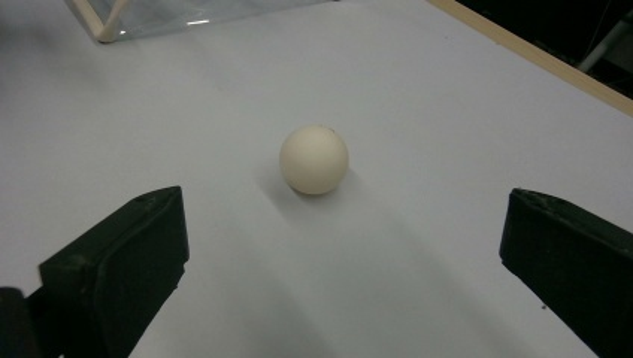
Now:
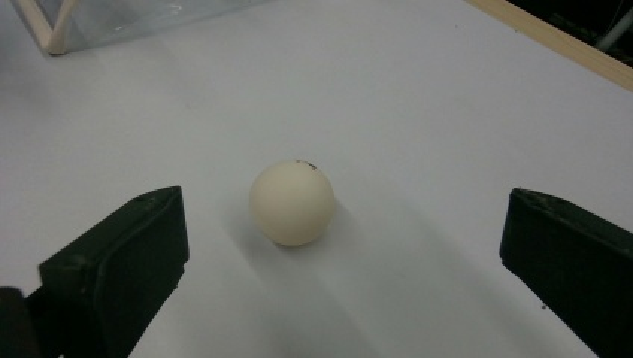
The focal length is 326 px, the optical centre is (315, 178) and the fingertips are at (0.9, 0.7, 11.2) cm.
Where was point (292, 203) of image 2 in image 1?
[317, 156]
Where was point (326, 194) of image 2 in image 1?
[343, 152]
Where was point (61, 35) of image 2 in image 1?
[112, 27]
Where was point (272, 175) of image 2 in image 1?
[300, 135]
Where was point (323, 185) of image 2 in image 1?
[340, 146]
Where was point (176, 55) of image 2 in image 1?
[208, 48]
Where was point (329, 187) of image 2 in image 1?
[345, 148]
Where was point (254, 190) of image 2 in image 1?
[284, 148]
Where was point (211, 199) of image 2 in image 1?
[242, 160]
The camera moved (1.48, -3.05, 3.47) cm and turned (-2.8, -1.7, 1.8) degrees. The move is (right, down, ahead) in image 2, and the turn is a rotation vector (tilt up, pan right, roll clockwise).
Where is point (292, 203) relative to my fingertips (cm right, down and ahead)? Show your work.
Same point in image 1: (317, 156)
Lens distortion: small
Without the rotation = (317, 156) rotated by (2.8, 1.7, -1.8) degrees = (326, 140)
Parallax in y = 140 - 203 = -63 px
Pixels from centre = 140 - 178 = -38 px
Depth = (focal length * move down - pixels from centre * move ahead) / parallax = (326 * (-3.05) - (-38) * 3.47) / (-63) = (-994.3 - (-131.86)) / (-63) = -862.44 / (-63) = 13.7 cm
Right of the camera = (x - centre x) * depth / focal length = (292 - 315) * 13.7 / 326 = -1.0 cm
Down from the camera = (y - centre y) * depth / focal length = (203 - 178) * 13.7 / 326 = 1.1 cm
From the fingertips = (right, down, depth) - fingertips = (-1.0, 1.1, 13.7) - (0.9, 0.7, 11.2) = (-1.9, 0.4, 2.5) cm
Would closing now pinch that exact spot? no
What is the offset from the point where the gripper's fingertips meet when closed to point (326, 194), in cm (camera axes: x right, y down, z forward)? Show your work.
Same point in image 1: (343, 152)
Lens distortion: small
Without the rotation = (343, 152) rotated by (2.8, 1.7, -1.8) degrees = (352, 135)
Parallax in y = 135 - 194 = -59 px
Pixels from centre = 135 - 178 = -43 px
Depth = (focal length * move down - pixels from centre * move ahead) / parallax = (326 * (-3.05) - (-43) * 3.47) / (-59) = (-994.3 - (-149.21)) / (-59) = -845.09 / (-59) = 14.3 cm
Right of the camera = (x - centre x) * depth / focal length = (326 - 315) * 14.3 / 326 = 0.5 cm
Down from the camera = (y - centre y) * depth / focal length = (194 - 178) * 14.3 / 326 = 0.7 cm
From the fingertips = (right, down, depth) - fingertips = (0.5, 0.7, 14.3) - (0.9, 0.7, 11.2) = (-0.4, 0.0, 3.1) cm
Would closing now pinch that exact spot? no
